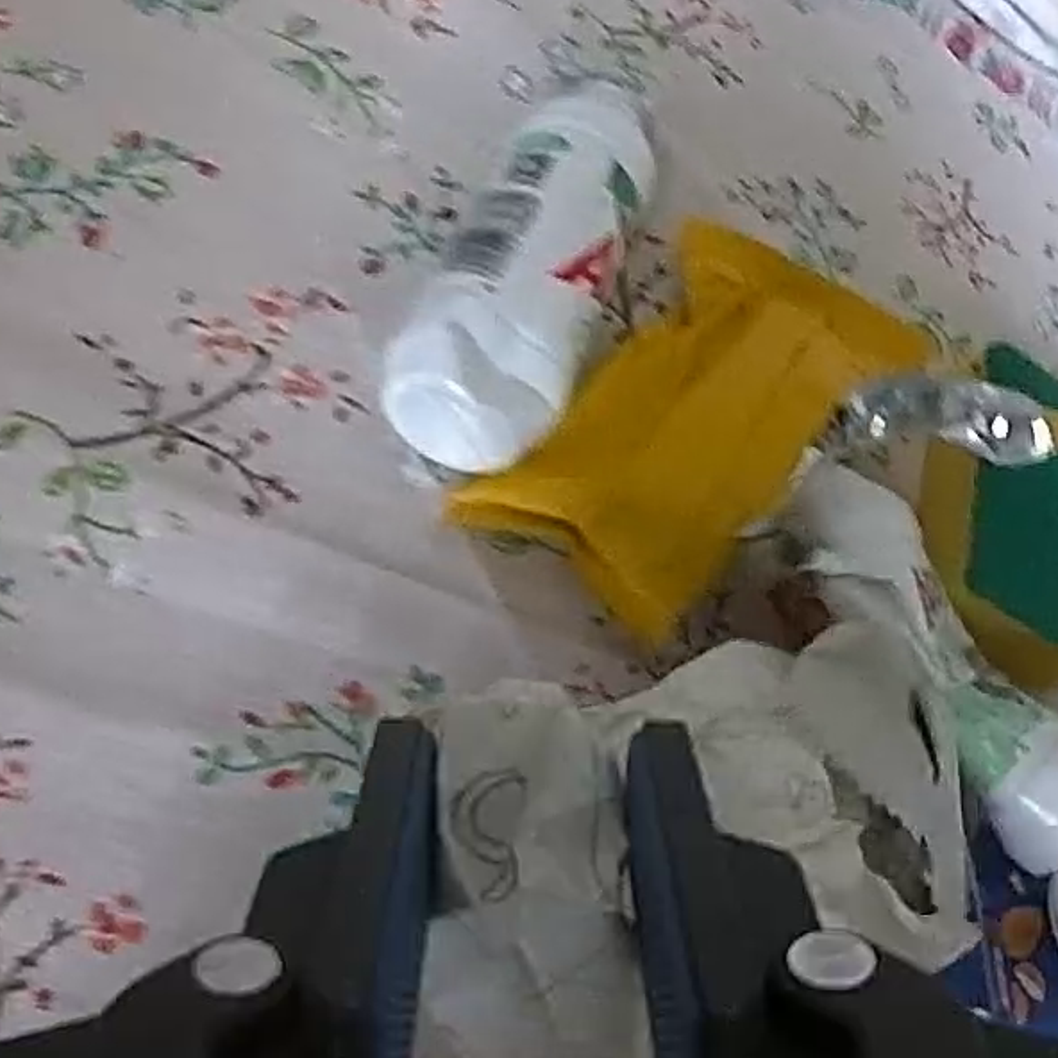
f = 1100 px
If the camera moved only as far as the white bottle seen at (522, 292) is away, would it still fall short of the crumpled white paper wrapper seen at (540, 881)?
no
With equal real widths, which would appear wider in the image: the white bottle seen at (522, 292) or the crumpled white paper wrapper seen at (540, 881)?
the crumpled white paper wrapper
